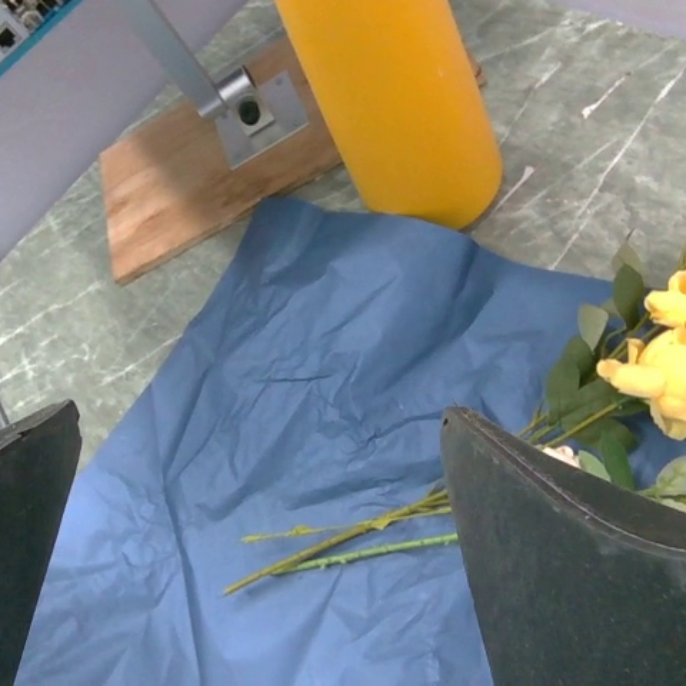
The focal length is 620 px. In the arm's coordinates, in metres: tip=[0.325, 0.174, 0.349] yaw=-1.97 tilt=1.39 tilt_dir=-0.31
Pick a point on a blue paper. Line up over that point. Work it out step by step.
Blue paper: pixel (372, 325)
Where the gripper would land: (496, 582)
Offset right in the picture: about -0.061 m
Offset up in the picture: about 0.193 m
Picture right, in the arm's axes = (cos(yaw), sin(yaw)) = (cos(-1.97), sin(-1.97)) = (-0.389, -0.921)
Picture up, in the arm's axes = (-sin(yaw), cos(yaw)) = (0.921, -0.389)
Move = offset right * picture right + offset up * picture up = -0.061 * (-0.389, -0.921) + 0.193 * (0.921, -0.389) = (0.201, -0.019) m
New position = tip + move = (0.325, 0.174) + (0.201, -0.019) = (0.526, 0.155) m
Length of the move = sqrt(0.201^2 + (-0.019)^2) = 0.202 m
Lined up already (within 0.02 m)? 0.202 >= 0.02, so no
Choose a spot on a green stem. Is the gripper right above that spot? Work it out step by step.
Green stem: pixel (422, 542)
Where the gripper would land: (496, 582)
Offset right in the picture: about -0.045 m
Offset up in the picture: about 0.028 m
Picture right, in the arm's axes = (cos(yaw), sin(yaw)) = (cos(-1.97), sin(-1.97)) = (-0.389, -0.921)
Picture up, in the arm's axes = (-sin(yaw), cos(yaw)) = (0.921, -0.389)
Move = offset right * picture right + offset up * picture up = -0.045 * (-0.389, -0.921) + 0.028 * (0.921, -0.389) = (0.043, 0.031) m
New position = tip + move = (0.325, 0.174) + (0.043, 0.031) = (0.368, 0.205) m
Length of the move = sqrt(0.043^2 + 0.031^2) = 0.053 m
Lined up (within 0.02 m)? 0.053 >= 0.02, so no
